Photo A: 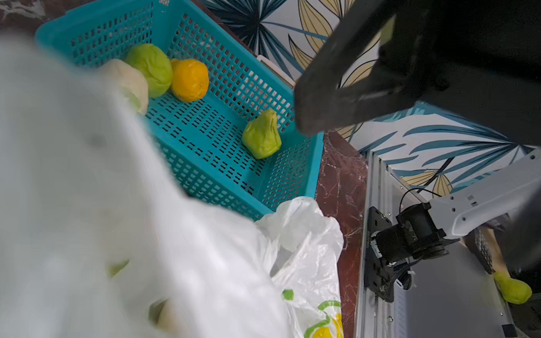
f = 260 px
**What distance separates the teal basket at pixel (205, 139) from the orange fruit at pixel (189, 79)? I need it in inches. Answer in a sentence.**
The estimated distance from the orange fruit at pixel (189, 79) to the teal basket at pixel (205, 139) is 3.7 in.

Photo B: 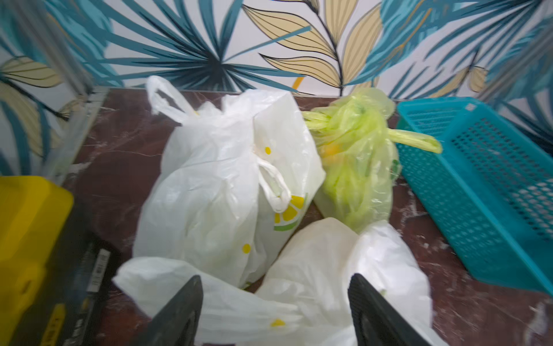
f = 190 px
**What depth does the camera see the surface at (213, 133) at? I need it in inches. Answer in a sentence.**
The surface at (213, 133) appears at a camera distance of 9.3 in.

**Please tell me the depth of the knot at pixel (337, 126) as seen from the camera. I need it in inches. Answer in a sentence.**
The estimated depth of the knot at pixel (337, 126) from the camera is 12.4 in.

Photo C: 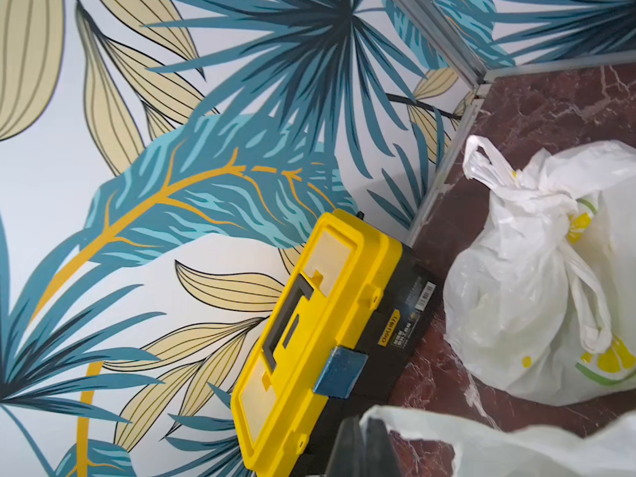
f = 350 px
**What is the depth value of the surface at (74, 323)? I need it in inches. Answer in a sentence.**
The distance between the lens and the surface at (74, 323) is 20.4 in.

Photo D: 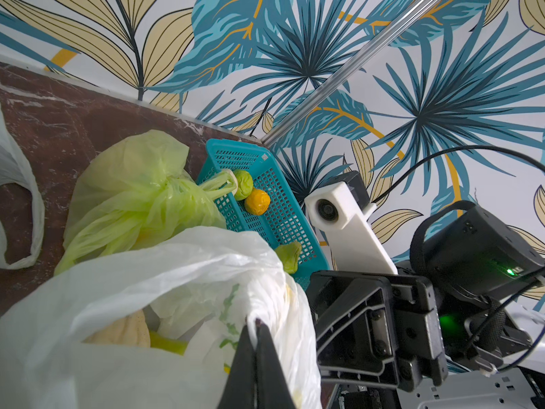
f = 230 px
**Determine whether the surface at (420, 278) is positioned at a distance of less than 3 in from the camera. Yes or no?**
no

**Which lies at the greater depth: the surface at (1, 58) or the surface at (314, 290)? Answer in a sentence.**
Between the surface at (1, 58) and the surface at (314, 290), the more distant from the lens is the surface at (1, 58).

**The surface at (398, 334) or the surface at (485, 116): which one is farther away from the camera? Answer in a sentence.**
Of the surface at (398, 334) and the surface at (485, 116), the one farther from the camera is the surface at (485, 116).

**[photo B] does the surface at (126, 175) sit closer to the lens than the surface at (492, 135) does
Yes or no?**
yes

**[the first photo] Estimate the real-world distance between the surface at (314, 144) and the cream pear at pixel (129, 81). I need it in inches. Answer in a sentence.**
The Euclidean distance from the surface at (314, 144) to the cream pear at pixel (129, 81) measures 11.3 in.

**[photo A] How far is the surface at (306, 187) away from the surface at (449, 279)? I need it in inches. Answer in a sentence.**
Taking depth into account, the surface at (306, 187) and the surface at (449, 279) are 22.8 in apart.

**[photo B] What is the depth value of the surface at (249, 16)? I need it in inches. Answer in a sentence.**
The distance from the camera to the surface at (249, 16) is 16.0 in.

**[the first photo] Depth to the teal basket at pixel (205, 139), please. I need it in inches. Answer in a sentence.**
Seen from the camera, the teal basket at pixel (205, 139) lies at a depth of 17.7 in.

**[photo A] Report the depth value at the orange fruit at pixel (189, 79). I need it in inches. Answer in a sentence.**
From the lens, the orange fruit at pixel (189, 79) is about 16.4 in away.

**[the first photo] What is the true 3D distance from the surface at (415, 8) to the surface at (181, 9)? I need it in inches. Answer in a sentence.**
The distance from the surface at (415, 8) to the surface at (181, 9) is 17.2 in.

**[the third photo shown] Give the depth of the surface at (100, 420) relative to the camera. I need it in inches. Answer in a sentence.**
From the lens, the surface at (100, 420) is about 22.4 in away.

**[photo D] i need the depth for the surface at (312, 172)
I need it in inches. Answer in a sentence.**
The picture puts the surface at (312, 172) at a depth of 35.0 in.

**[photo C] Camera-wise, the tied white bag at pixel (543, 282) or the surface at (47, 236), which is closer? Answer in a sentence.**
Between the surface at (47, 236) and the tied white bag at pixel (543, 282), the nearer to the camera turns out to be the tied white bag at pixel (543, 282).

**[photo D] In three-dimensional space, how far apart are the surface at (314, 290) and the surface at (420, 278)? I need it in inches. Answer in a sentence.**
The distance separating the surface at (314, 290) and the surface at (420, 278) is roughly 2.9 in.

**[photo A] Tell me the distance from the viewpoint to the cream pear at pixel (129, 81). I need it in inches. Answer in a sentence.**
The camera is separated from the cream pear at pixel (129, 81) by 13.0 in.

